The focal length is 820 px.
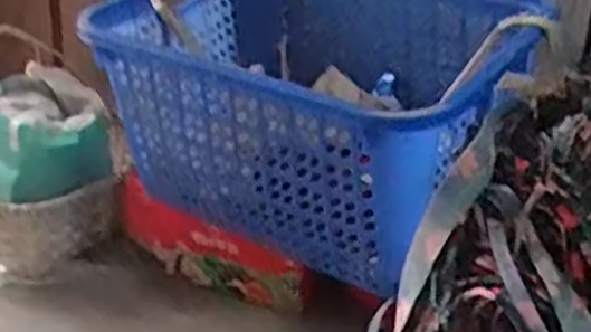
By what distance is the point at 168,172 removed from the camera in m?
1.293

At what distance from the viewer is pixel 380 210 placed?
1.060m

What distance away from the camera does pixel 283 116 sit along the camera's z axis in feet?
3.476

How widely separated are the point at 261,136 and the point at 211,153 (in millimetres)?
141

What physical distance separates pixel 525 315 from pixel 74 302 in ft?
2.525

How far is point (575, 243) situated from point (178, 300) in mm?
678

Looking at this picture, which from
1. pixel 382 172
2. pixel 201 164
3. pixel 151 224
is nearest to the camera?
pixel 382 172

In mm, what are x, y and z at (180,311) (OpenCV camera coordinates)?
(-184, 232, 1314)

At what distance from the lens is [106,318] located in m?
1.312

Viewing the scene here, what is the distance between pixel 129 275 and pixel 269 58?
467mm

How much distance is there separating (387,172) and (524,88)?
0.755 feet

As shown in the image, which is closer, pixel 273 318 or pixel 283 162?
pixel 283 162

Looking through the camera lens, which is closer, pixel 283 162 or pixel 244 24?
pixel 283 162

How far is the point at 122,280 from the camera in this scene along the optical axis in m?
1.370

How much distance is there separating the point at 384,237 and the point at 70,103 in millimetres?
645

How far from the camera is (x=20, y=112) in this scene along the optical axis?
1.362 meters

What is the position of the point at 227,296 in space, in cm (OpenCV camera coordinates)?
(-10.7, 20.6, 129.2)

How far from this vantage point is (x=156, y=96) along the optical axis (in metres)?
1.201

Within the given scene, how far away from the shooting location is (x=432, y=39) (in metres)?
1.389

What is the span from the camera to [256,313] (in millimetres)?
1266

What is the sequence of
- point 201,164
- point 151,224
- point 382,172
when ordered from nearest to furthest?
point 382,172 → point 201,164 → point 151,224

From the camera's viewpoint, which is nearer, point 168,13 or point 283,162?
point 283,162

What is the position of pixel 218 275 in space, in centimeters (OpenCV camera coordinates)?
(-12.5, 17.7, 132.5)
